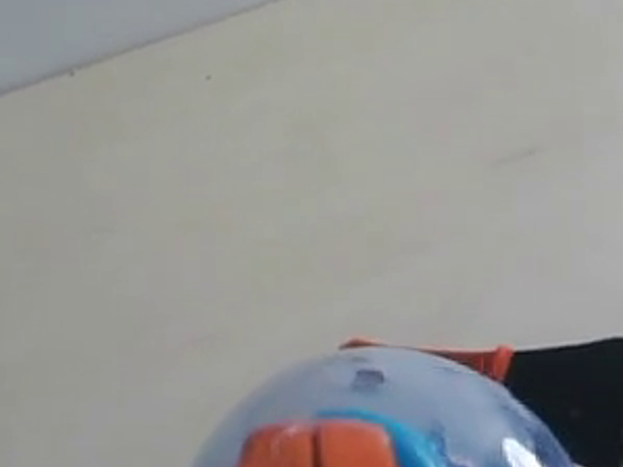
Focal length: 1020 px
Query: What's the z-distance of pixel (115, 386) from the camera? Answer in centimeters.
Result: 35.7 cm
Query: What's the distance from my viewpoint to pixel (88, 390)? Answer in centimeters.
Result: 35.5 cm
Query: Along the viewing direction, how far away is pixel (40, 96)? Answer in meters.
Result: 0.417 m
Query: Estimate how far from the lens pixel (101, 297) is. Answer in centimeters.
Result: 37.5 cm
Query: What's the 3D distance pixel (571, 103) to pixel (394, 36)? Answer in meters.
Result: 0.086 m
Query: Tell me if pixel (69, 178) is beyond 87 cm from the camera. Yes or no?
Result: No
